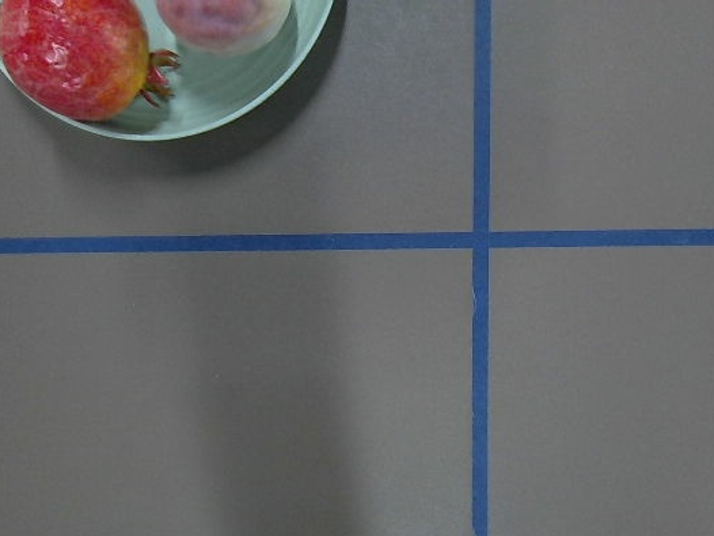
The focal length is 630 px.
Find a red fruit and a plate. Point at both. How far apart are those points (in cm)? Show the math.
Red fruit: at (71, 59), depth ≈ 33.3 cm
Plate: at (197, 107), depth ≈ 38.3 cm
Gap in the image plane ≈ 5.4 cm
Depth gap = 38.3 − 33.3 = 5.0 cm
Distance = √(gap in the image plane² + depth gap²) = √(5.4² + 5.0²) = 7.4 cm
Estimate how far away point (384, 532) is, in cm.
40.4
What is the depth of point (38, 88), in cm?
33.9
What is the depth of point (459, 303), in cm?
39.5
